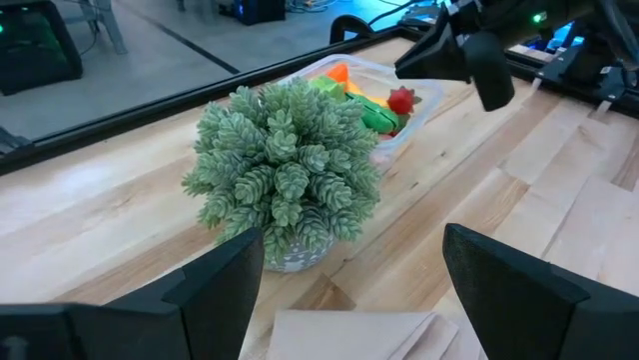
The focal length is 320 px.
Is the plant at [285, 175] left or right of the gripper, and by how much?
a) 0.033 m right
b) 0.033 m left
b
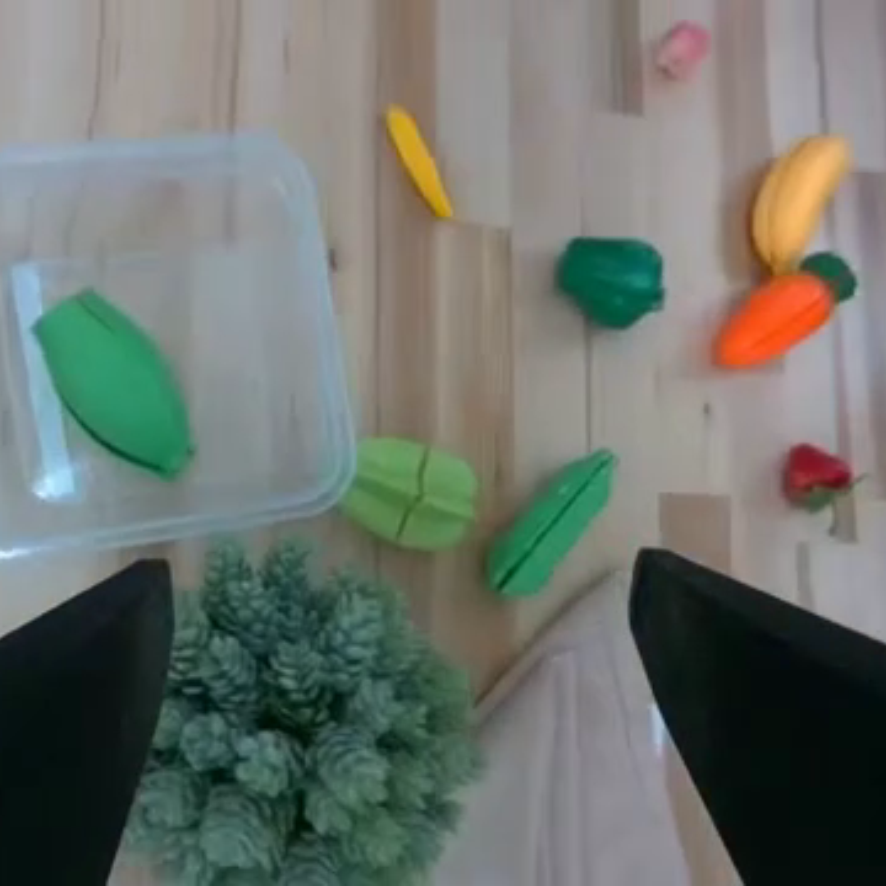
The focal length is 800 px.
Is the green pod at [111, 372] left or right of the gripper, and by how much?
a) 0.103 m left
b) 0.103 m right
a
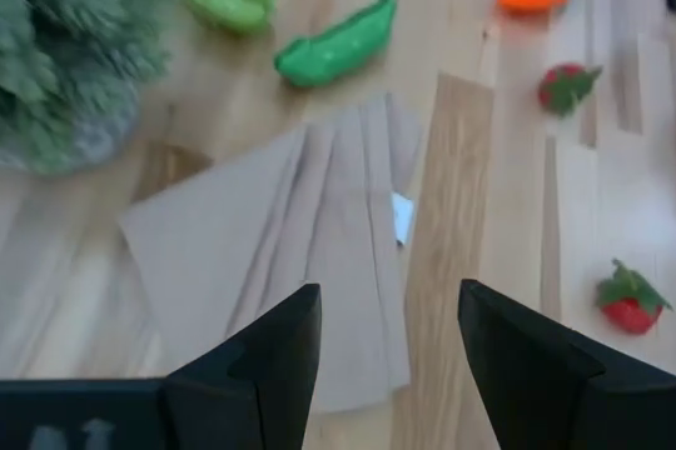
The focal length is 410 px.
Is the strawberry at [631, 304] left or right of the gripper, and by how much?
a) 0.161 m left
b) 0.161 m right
b
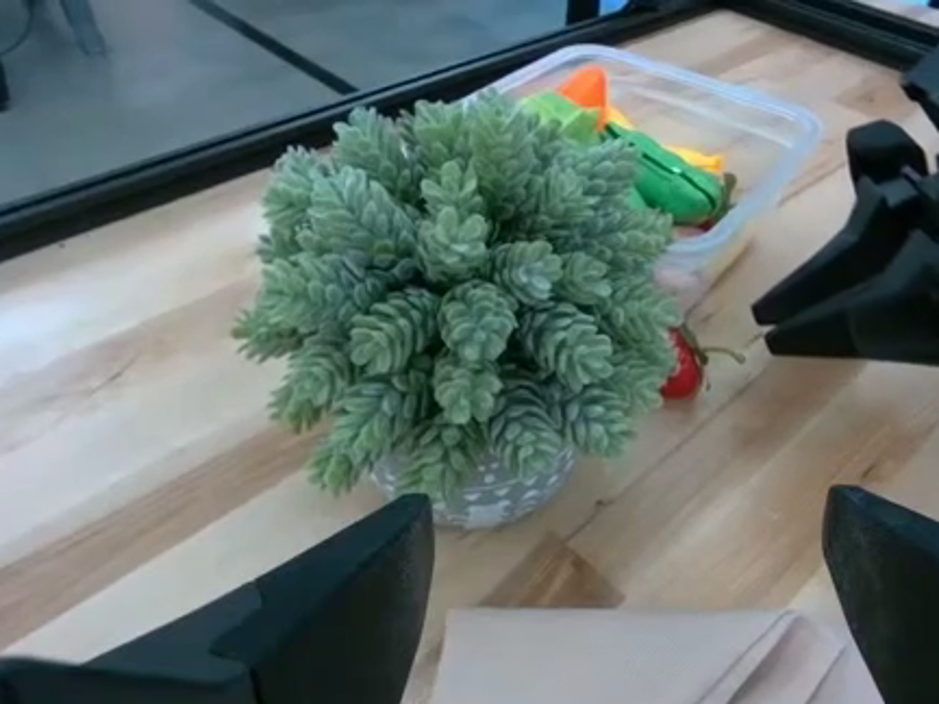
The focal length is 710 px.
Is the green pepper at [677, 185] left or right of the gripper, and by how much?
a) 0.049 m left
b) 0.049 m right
b
